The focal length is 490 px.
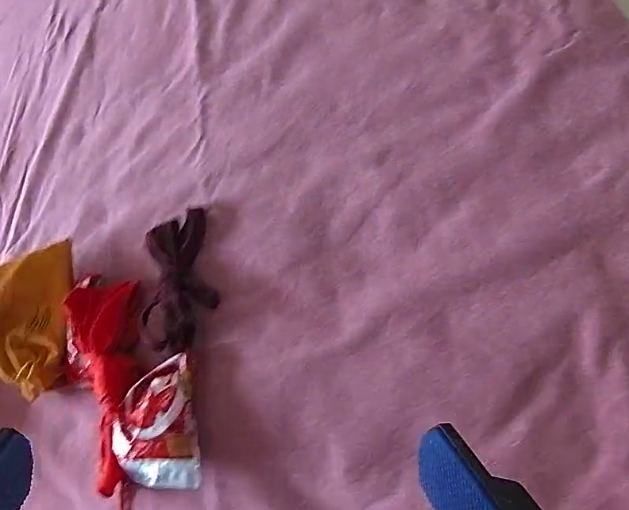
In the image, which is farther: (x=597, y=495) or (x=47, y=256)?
(x=47, y=256)

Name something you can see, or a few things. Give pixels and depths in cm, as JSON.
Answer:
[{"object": "snack wrapper", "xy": [160, 423], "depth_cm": 28.5}]

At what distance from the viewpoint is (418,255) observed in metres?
0.296

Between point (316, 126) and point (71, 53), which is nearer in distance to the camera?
point (316, 126)

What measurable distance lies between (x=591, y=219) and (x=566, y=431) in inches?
4.82

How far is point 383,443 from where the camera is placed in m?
0.263

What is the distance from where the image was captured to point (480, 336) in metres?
0.265

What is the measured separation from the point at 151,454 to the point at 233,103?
0.282 meters

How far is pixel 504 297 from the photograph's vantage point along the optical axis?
0.267 metres

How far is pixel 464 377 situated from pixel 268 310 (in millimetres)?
135

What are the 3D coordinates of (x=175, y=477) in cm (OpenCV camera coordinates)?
(-8.3, 13.9, 27.2)

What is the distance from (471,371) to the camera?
0.851 ft

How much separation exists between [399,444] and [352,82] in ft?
0.839

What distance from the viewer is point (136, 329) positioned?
1.160 ft

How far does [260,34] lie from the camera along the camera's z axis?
1.348ft

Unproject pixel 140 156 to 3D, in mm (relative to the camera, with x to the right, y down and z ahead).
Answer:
(-157, -93, 422)

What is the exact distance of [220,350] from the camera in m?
0.323
